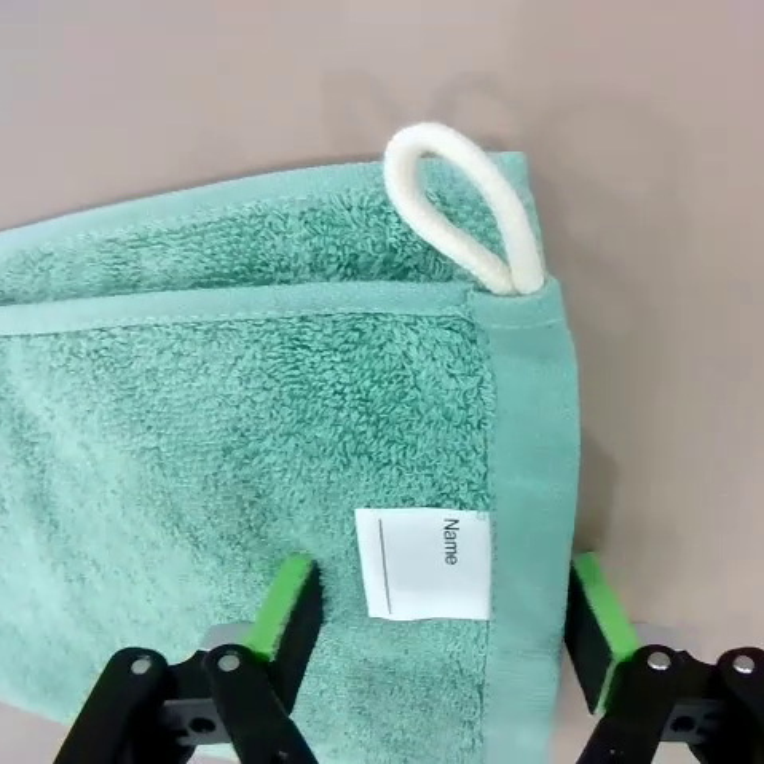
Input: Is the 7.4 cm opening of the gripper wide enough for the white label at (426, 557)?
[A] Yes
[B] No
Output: A
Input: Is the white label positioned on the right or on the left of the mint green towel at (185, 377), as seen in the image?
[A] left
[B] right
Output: B
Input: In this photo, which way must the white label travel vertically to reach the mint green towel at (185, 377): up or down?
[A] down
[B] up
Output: B
